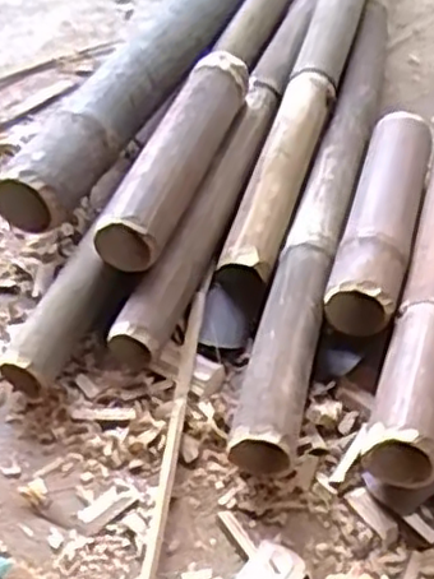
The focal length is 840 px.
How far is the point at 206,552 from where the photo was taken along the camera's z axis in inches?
22.74

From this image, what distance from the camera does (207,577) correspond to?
0.565 metres

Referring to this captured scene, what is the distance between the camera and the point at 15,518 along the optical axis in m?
0.595

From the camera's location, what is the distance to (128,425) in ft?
2.097

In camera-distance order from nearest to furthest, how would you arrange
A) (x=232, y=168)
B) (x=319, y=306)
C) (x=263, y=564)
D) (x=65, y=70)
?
(x=263, y=564) → (x=319, y=306) → (x=232, y=168) → (x=65, y=70)

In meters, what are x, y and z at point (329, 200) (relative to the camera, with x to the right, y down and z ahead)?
(0.098, -0.076, 0.741)

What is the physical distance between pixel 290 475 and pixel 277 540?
49 millimetres

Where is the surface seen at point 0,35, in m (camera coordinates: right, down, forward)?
(-0.248, -0.291, 0.995)

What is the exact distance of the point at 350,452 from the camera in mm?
621

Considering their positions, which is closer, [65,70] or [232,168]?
[232,168]

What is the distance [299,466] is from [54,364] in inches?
8.15

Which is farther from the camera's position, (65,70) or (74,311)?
(65,70)

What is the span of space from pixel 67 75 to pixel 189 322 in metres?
0.392

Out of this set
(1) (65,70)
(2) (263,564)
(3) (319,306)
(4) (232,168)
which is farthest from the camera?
(1) (65,70)

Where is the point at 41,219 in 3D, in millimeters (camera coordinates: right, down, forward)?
(-152, -59, 736)

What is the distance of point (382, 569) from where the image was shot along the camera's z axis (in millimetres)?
568

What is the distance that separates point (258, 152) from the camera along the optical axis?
31.49 inches

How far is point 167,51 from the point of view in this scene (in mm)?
856

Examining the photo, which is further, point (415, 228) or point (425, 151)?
point (425, 151)

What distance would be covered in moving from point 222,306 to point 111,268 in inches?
3.91

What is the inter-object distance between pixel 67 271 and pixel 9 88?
1.072 ft

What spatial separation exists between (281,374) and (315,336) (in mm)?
67

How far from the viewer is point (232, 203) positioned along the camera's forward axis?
30.17 inches
